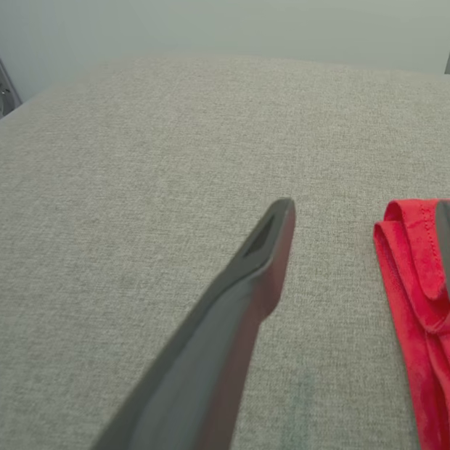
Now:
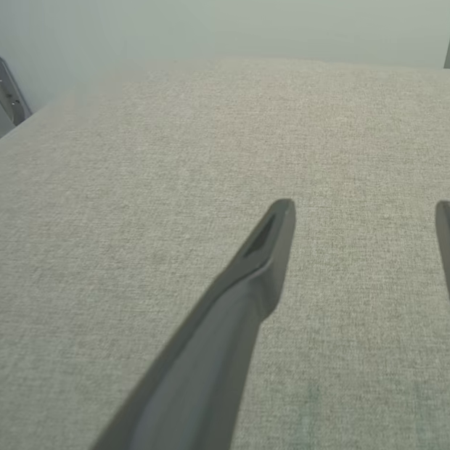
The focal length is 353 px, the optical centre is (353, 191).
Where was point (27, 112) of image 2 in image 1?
[17, 102]
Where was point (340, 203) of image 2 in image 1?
[327, 223]
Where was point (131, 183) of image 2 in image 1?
[105, 194]
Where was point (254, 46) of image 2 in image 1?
[251, 42]
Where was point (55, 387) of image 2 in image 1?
[7, 426]
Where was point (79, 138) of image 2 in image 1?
[55, 140]
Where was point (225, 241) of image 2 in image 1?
[200, 263]
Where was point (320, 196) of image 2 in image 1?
[306, 214]
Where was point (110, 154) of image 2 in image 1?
[86, 160]
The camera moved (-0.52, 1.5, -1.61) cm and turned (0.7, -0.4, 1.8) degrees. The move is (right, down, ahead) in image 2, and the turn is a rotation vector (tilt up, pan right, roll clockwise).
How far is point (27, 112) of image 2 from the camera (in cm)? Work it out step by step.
Same point in image 1: (17, 102)
Lens distortion: too large to triangulate
Estimated depth ≈ 83.0 cm
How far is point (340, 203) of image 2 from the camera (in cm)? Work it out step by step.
Same point in image 1: (327, 223)
Lens distortion: small
Without the rotation = (327, 223) rotated by (-0.7, 0.4, -1.8) degrees = (331, 228)
Parallax in y = 228 − 203 = 25 px
Pixels from centre = 228 − 191 = 37 px
Depth = (focal length × move down − pixels from centre × move ahead) / parallax = (353 × 1.5 − 37 × (-1.61)) / 25 = (529.5 − (-59.57)) / 25 = 589.07 / 25 = 23.6 cm
